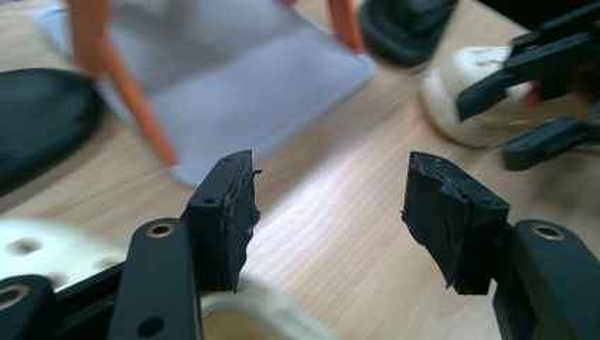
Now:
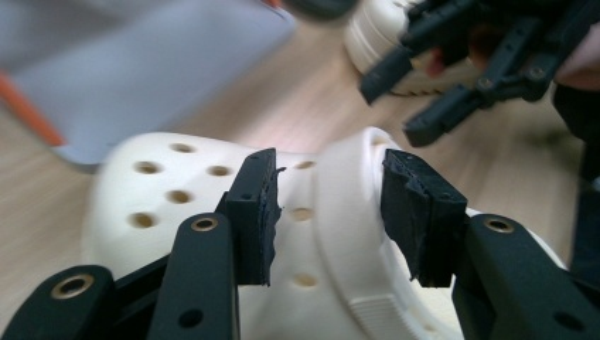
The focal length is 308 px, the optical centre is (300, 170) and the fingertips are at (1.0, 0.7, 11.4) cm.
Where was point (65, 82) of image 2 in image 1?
[180, 109]
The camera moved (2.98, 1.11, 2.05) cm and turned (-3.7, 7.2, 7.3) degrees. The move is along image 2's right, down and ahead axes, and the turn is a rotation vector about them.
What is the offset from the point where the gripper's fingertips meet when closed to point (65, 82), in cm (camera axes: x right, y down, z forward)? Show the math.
Match in image 1: (180, 109)
Lens distortion: small
Without the rotation = (180, 109) rotated by (3.7, -7.2, -7.3) degrees = (122, 103)
Parallax in x = 122 - 65 = 57 px
Pixels from centre = 122 - 300 = -178 px
Depth = (focal length * move right - pixels from centre * move ahead) / parallax = (308 * 2.98 - (-178) * 2.05) / 57 = (917.84 - (-364.9)) / 57 = 1282.74 / 57 = 22.5 cm
Right of the camera = (x - centre x) * depth / focal length = (65 - 300) * 22.5 / 308 = -17.2 cm
Down from the camera = (y - centre y) * depth / focal length = (82 - 170) * 22.5 / 308 = -6.4 cm
Offset = (right, down, depth) - fingertips = (-17.2, -6.4, 22.5) - (1.0, 0.7, 11.4) = (-18.2, -7.1, 11.1) cm
Between the fingers? no
